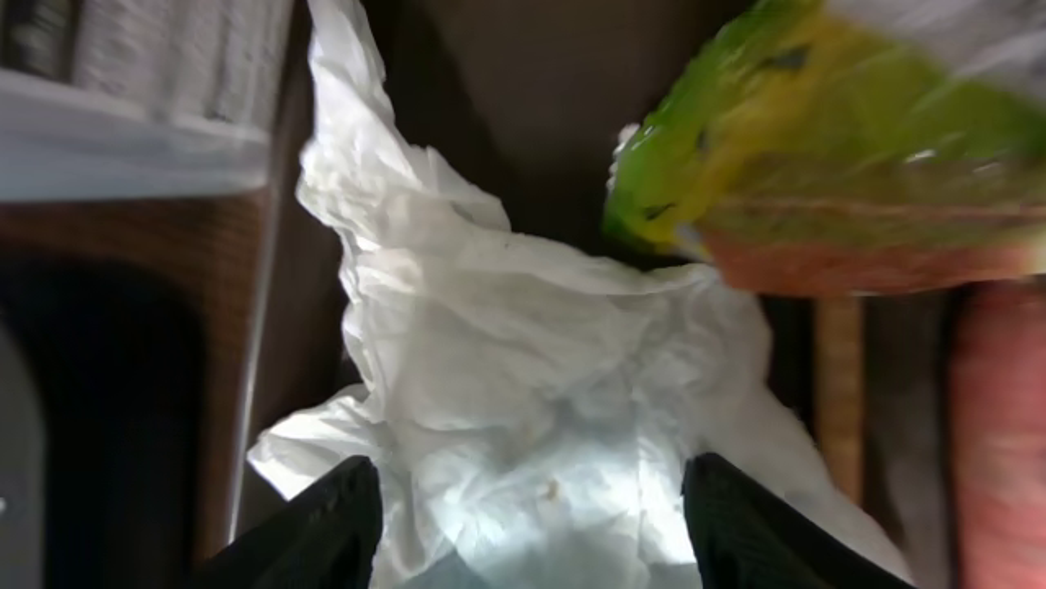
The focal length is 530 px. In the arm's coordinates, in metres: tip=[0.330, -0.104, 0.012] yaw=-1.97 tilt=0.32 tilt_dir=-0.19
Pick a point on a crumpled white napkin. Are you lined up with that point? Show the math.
Crumpled white napkin: pixel (523, 377)
Where the gripper would land: (522, 483)
Error right in the picture ≈ 0.001 m
Error up in the picture ≈ 0.019 m
Picture right, in the arm's axes = (cos(yaw), sin(yaw)) = (cos(-1.97), sin(-1.97)) = (-0.389, -0.921)
Picture up, in the arm's axes = (-sin(yaw), cos(yaw)) = (0.921, -0.389)
Move = error right × picture right + error up × picture up = 0.001 × (-0.389, -0.921) + 0.019 × (0.921, -0.389) = (0.017, -0.008) m
Goal = tip + move = (0.330, -0.104) + (0.017, -0.008) = (0.347, -0.112) m
Distance to move = √(0.017² + (-0.008)²) = 0.019 m
Lined up (within 0.02 m)? 0.019 < 0.02, so yes
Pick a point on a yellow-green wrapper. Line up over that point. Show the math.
Yellow-green wrapper: pixel (834, 148)
Where the gripper would land: (522, 483)
Error right in the picture ≈ 0.042 m
Error up in the picture ≈ 0.056 m
Picture right, in the arm's axes = (cos(yaw), sin(yaw)) = (cos(-1.97), sin(-1.97)) = (-0.389, -0.921)
Picture up, in the arm's axes = (-sin(yaw), cos(yaw)) = (0.921, -0.389)
Move = error right × picture right + error up × picture up = 0.042 × (-0.389, -0.921) + 0.056 × (0.921, -0.389) = (0.035, -0.060) m
Goal = tip + move = (0.330, -0.104) + (0.035, -0.060) = (0.365, -0.164) m
Distance to move = √(0.035² + (-0.060)²) = 0.069 m
Already lined up (within 0.02 m)? 0.069 ≥ 0.02, so no
